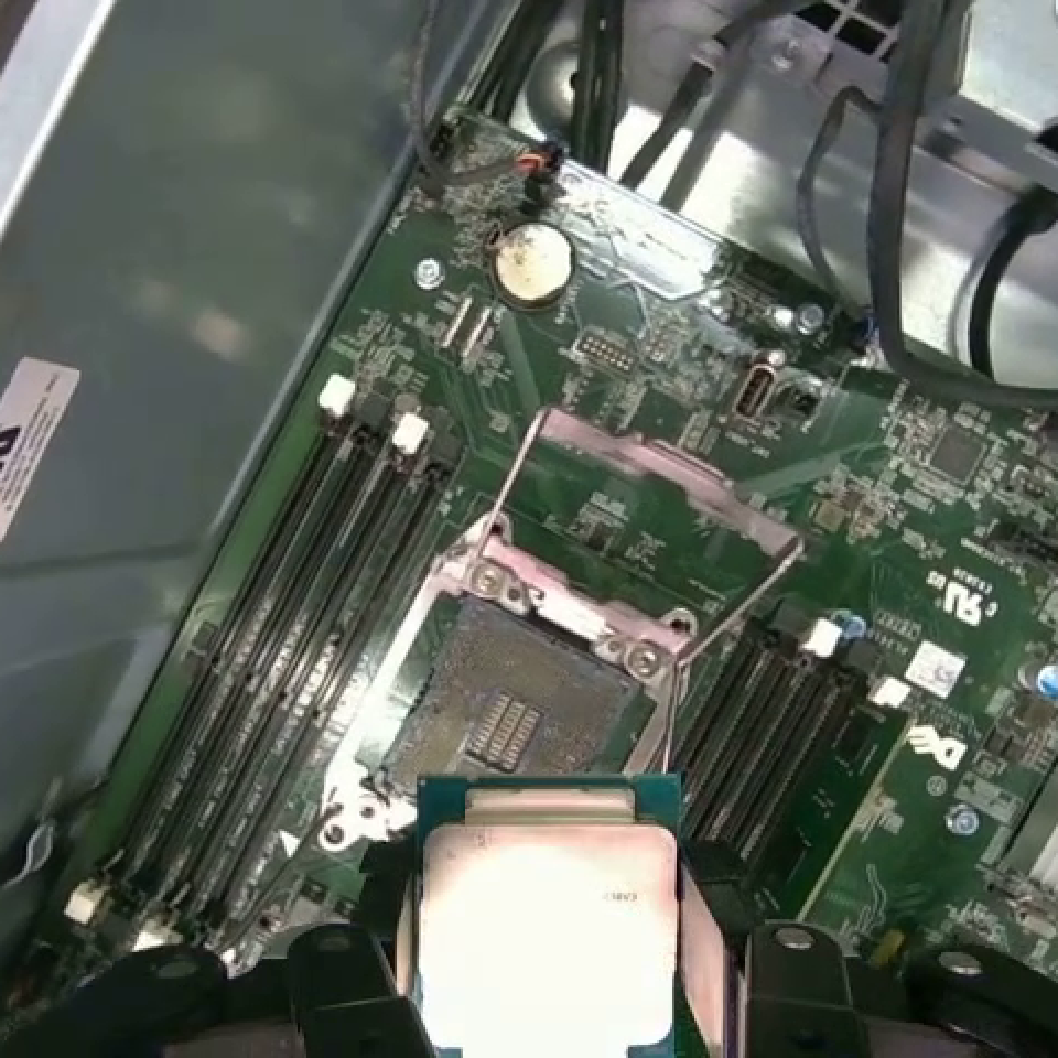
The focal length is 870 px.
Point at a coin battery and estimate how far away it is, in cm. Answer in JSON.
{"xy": [532, 263], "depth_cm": 22.6}
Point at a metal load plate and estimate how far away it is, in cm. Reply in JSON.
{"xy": [695, 486], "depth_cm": 23.2}
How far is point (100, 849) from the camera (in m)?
0.239
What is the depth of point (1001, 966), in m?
0.099
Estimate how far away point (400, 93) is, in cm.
20.1
